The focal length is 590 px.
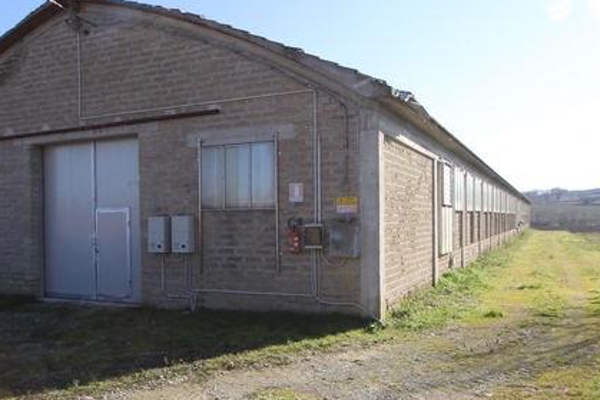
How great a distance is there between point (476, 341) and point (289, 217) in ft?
11.2

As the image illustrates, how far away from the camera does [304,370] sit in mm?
6760

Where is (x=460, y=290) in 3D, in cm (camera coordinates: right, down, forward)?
(365, 208, 1351)

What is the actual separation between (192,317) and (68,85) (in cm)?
563

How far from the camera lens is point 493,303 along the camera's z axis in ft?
38.9

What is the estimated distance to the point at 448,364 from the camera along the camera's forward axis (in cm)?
694

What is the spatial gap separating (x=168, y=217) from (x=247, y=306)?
2.15 meters

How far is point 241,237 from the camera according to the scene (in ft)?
32.8

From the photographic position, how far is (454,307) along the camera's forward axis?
1103 cm

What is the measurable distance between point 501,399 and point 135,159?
8.11 meters

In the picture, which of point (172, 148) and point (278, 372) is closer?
point (278, 372)

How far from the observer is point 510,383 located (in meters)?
6.09

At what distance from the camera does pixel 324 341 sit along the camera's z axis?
8.07 metres

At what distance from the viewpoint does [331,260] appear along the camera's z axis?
9331 mm

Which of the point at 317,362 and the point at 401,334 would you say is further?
the point at 401,334

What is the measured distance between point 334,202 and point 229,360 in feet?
10.5

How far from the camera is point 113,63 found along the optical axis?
11.4m

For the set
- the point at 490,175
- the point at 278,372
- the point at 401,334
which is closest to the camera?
the point at 278,372

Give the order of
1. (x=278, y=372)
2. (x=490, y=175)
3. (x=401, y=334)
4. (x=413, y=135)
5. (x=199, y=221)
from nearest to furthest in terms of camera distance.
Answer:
(x=278, y=372), (x=401, y=334), (x=199, y=221), (x=413, y=135), (x=490, y=175)

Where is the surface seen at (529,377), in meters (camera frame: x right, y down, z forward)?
(2.44, 1.91, 6.30)

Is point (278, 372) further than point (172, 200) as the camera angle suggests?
No

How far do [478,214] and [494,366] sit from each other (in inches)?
677

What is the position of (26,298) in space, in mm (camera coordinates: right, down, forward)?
(-5789, 2091, 12019)
